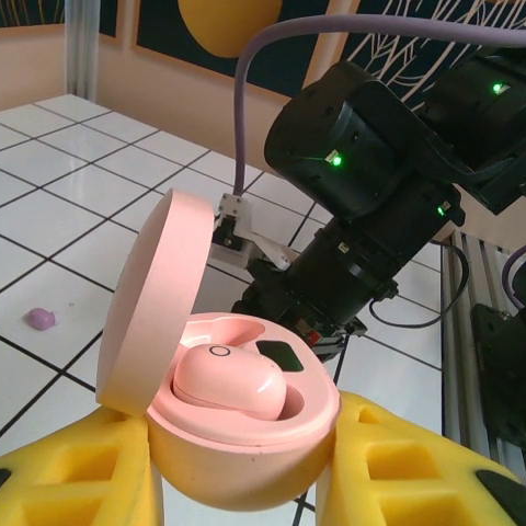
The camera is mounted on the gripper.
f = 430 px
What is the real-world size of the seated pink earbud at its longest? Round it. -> 2 centimetres
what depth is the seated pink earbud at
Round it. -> 8 centimetres
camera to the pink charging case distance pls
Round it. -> 7 centimetres
